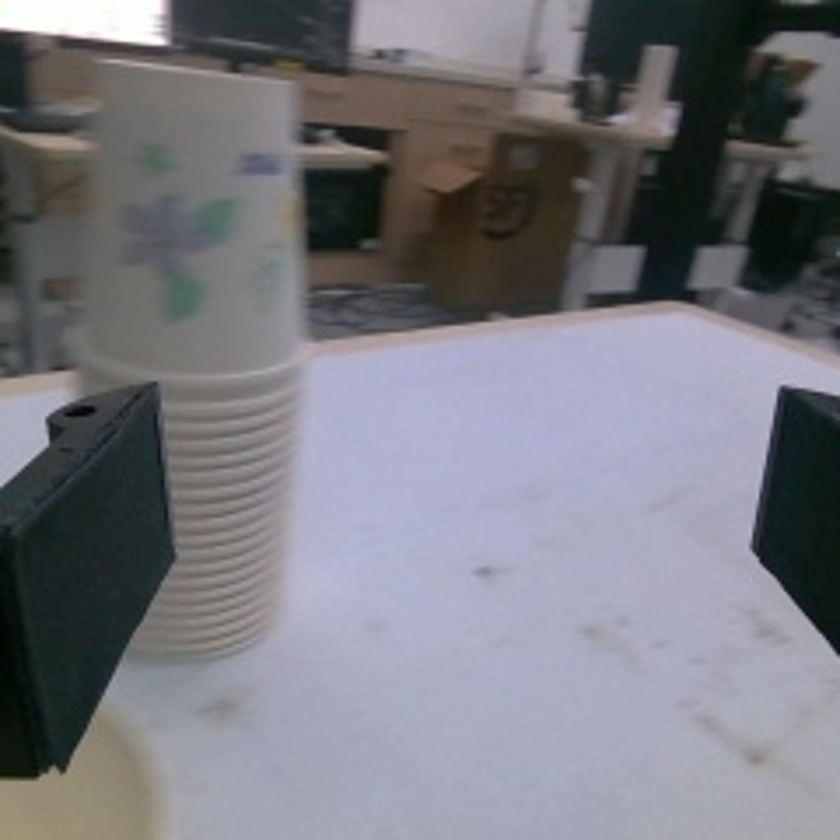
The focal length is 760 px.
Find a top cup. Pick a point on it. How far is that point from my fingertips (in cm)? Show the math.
Where the fingertips would meet: pixel (460, 469), depth: about 11.4 cm
Top cup: pixel (197, 166), depth: about 19.5 cm
Ahead = object depth - fingertip depth = 19.5 - 11.4 = 8.1 cm
Right of the fingertips: about -6.0 cm
Down from the fingertips: about -7.2 cm
Straight-line distance = sqrt(ahead^2 + right^2 + down^2) = sqrt(8.1^2 + (-6.0)^2 + (-7.2)^2) = 12.4 cm
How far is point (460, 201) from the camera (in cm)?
276.5
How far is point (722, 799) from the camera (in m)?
0.230
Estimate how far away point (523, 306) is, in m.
2.943
